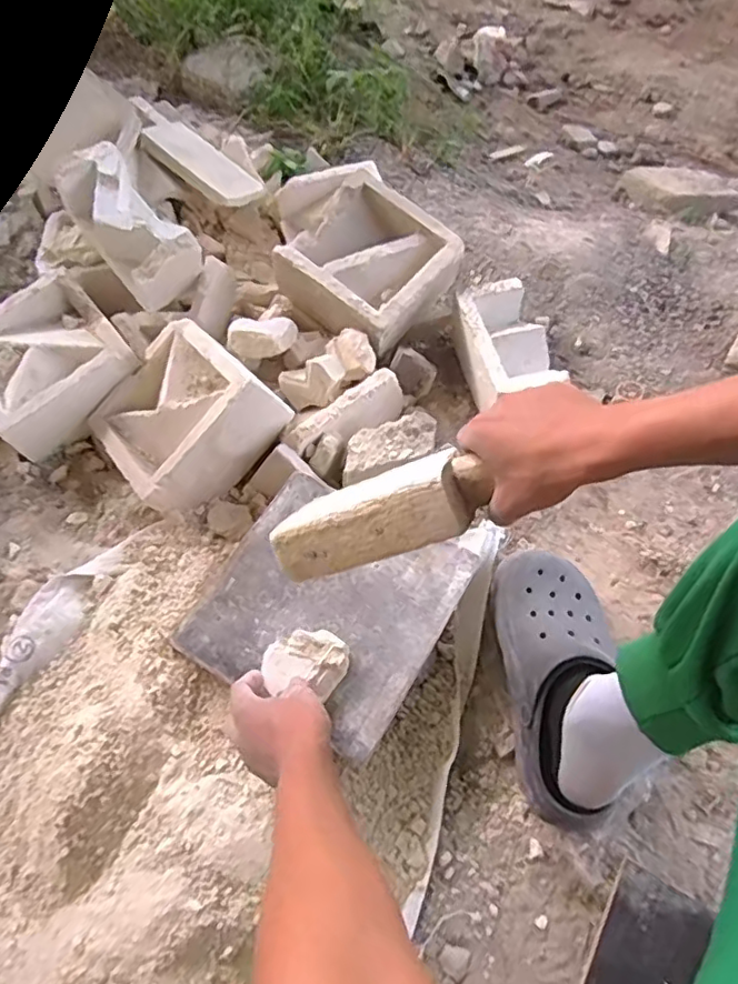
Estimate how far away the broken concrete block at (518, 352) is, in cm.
89.1
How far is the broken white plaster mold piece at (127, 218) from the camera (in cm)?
89.2
